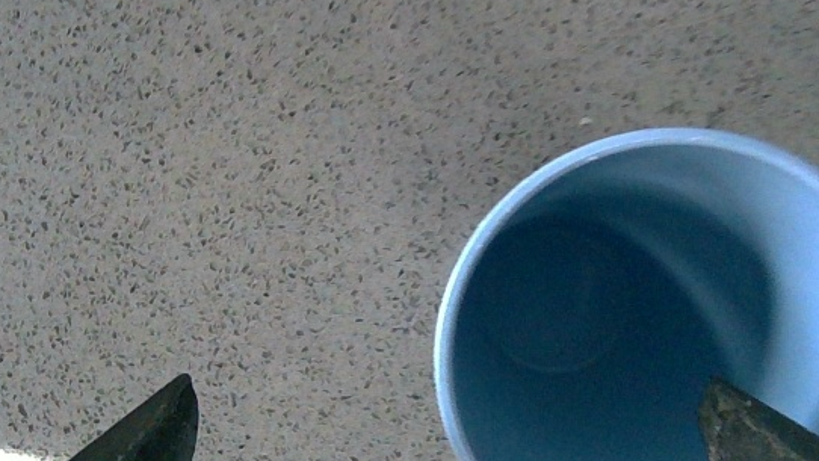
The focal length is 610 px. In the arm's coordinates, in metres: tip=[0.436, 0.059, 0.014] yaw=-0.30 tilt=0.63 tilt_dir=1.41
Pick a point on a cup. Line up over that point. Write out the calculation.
Cup: at (626, 354)
Going straight down, the gripper lands at: (436, 397)
Gap right in the image ≈ 0.061 m
Gap up in the image ≈ 0.004 m
Image right, in the arm's axes = (cos(yaw), sin(yaw)) = (cos(-0.30), sin(-0.30)) = (0.955, -0.296)
Image up, in the arm's axes = (-sin(yaw), cos(yaw)) = (0.296, 0.955)
Move = gap right × image right + gap up × image up = 0.061 × (0.955, -0.296) + 0.004 × (0.296, 0.955) = (0.059, -0.014) m
Target = tip + move = (0.436, 0.059) + (0.059, -0.014) = (0.495, 0.045) m
Distance to move = √(0.059² + (-0.014)²) = 0.061 m
Lined up already (within 0.02 m)? 0.061 ≥ 0.02, so no
